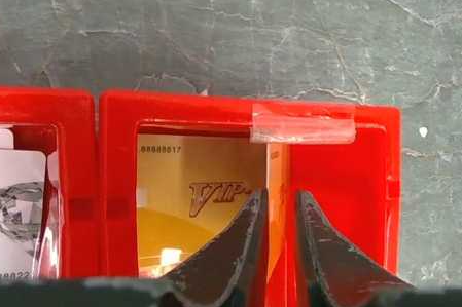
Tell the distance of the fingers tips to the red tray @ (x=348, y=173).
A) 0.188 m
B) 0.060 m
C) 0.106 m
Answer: B)
